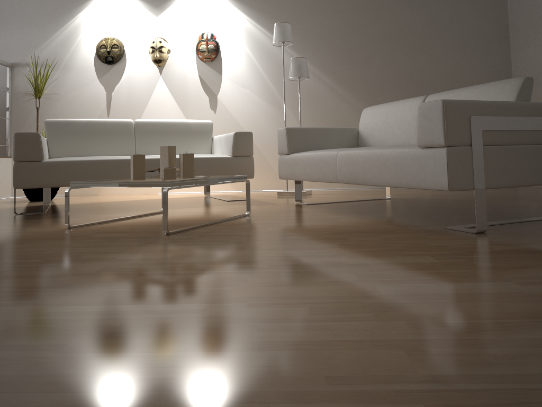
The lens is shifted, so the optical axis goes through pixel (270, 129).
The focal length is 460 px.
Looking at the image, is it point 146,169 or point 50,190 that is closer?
point 146,169

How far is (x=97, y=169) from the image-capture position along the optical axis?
11.1ft

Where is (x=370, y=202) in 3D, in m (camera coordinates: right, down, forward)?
(0.75, 0.55, 3.48)

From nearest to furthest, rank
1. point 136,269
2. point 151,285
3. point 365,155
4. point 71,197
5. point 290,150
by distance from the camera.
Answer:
1. point 151,285
2. point 136,269
3. point 365,155
4. point 290,150
5. point 71,197

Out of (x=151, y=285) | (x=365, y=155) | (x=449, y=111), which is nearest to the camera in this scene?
(x=151, y=285)

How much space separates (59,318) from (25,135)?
8.33 ft

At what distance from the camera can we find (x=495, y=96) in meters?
2.49

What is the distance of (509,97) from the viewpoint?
241 cm

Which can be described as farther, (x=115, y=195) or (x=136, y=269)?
(x=115, y=195)

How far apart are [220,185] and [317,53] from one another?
177 centimetres

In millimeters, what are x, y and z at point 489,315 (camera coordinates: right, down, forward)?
(463, 393, 980)

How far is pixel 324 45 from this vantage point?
5073mm

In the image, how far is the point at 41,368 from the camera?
2.57 ft

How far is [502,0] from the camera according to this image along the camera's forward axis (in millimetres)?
5028

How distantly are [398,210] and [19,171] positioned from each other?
2.56 m

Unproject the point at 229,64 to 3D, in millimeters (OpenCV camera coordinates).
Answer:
(-451, -713, 5099)

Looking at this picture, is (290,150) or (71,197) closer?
(290,150)

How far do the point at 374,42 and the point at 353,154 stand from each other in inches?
109

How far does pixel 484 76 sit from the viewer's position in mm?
4986

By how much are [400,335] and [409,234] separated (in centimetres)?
118

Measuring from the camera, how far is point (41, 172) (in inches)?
128

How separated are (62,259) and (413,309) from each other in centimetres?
126

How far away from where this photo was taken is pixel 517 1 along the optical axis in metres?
4.81
